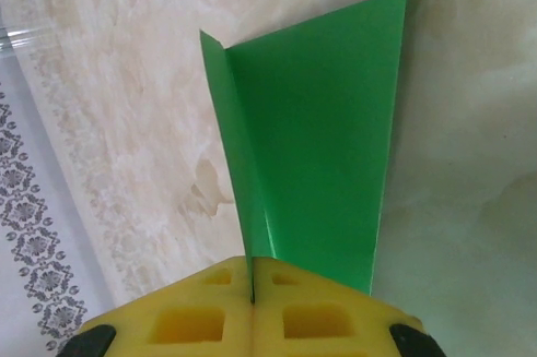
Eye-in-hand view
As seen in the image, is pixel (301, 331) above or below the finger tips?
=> below
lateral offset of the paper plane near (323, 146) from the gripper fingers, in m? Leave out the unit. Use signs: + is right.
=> 0.021
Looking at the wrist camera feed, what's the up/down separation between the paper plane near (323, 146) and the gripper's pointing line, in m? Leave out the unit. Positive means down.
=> -0.011
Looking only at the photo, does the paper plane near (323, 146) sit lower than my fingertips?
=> no
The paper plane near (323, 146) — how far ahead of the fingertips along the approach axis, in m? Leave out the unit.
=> 0.039
